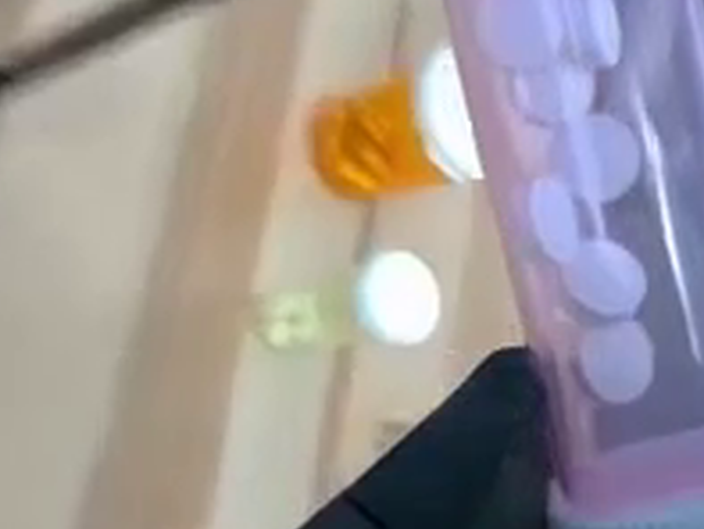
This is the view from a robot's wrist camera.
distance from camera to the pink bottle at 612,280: 8.9 cm.
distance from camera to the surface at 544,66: 8.9 cm.
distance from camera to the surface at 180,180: 37.6 cm.
